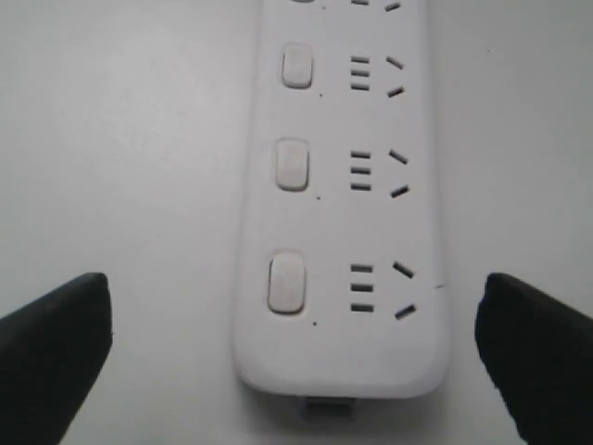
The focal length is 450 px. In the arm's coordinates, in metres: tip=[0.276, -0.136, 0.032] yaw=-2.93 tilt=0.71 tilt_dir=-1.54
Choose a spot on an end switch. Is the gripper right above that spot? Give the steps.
End switch: pixel (285, 283)
Where the gripper would land: (288, 329)
Error right in the picture ≈ -0.001 m
Error up in the picture ≈ 0.014 m
Picture right, in the arm's axes = (cos(yaw), sin(yaw)) = (cos(-2.93), sin(-2.93)) = (-0.978, -0.210)
Picture up, in the arm's axes = (-sin(yaw), cos(yaw)) = (0.210, -0.978)
Move = error right × picture right + error up × picture up = -0.001 × (-0.978, -0.210) + 0.014 × (0.210, -0.978) = (0.004, -0.013) m
New position = tip + move = (0.276, -0.136) + (0.004, -0.013) = (0.280, -0.149) m
Length of the move = √(0.004² + (-0.013)²) = 0.014 m
Lined up (within 0.02 m)? 0.014 < 0.02, so yes
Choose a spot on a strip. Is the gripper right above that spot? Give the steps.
Strip: pixel (343, 233)
Where the gripper would land: (288, 329)
Error right in the picture ≈ 0.019 m
Error up in the picture ≈ 0.032 m
Picture right, in the arm's axes = (cos(yaw), sin(yaw)) = (cos(-2.93), sin(-2.93)) = (-0.978, -0.210)
Picture up, in the arm's axes = (-sin(yaw), cos(yaw)) = (0.210, -0.978)
Move = error right × picture right + error up × picture up = 0.019 × (-0.978, -0.210) + 0.032 × (0.210, -0.978) = (-0.012, -0.035) m
New position = tip + move = (0.276, -0.136) + (-0.012, -0.035) = (0.264, -0.171) m
Length of the move = √((-0.012)² + (-0.035)²) = 0.037 m
Lined up (within 0.02 m)? 0.037 ≥ 0.02, so no
